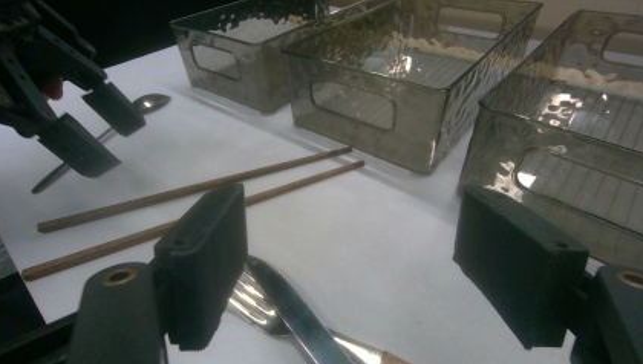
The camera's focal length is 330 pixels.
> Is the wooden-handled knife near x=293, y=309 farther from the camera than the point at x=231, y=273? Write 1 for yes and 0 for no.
1
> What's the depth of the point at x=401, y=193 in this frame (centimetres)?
approx. 25.8 cm
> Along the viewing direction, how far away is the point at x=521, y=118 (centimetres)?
approx. 18.5 cm
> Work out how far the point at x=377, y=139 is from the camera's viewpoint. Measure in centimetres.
approx. 27.7 cm
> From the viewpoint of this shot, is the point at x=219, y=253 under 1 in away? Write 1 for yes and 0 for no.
0
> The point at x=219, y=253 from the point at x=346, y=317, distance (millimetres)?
approx. 134 mm
